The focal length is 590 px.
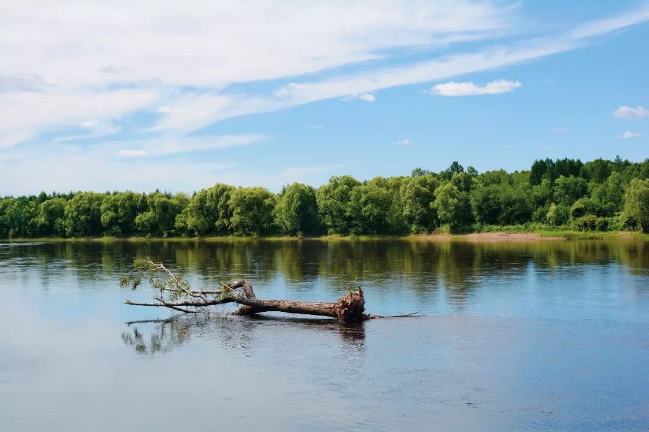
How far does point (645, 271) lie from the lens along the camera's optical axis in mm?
46625

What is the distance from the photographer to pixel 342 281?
147 ft

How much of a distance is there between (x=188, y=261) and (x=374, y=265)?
23.0 meters

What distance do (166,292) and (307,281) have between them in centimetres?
1061

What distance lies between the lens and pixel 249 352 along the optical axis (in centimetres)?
2352

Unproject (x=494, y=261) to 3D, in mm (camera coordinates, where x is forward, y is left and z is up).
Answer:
(59281, -17041, -4568)

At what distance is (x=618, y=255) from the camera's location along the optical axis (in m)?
63.7

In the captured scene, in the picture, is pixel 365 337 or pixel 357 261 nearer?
pixel 365 337

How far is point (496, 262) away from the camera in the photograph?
58.5m

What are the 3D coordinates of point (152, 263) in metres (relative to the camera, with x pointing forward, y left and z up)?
(33.94, 9.86, -2.72)

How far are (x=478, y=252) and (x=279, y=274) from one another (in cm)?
3313

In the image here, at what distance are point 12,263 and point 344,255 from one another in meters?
40.0

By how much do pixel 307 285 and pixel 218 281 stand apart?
23.5 feet

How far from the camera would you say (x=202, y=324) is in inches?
1169

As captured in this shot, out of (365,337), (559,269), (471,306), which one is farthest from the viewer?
(559,269)

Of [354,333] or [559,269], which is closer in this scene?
[354,333]

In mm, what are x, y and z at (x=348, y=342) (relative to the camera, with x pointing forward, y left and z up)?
(24734, -991, -5292)

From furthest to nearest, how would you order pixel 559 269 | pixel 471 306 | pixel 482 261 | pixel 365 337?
pixel 482 261
pixel 559 269
pixel 471 306
pixel 365 337

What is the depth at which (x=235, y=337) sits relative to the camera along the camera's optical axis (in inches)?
1040

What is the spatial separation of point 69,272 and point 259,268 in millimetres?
18281

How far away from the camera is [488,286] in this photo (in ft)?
132

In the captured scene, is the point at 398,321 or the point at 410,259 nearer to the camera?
the point at 398,321

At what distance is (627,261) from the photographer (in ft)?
185
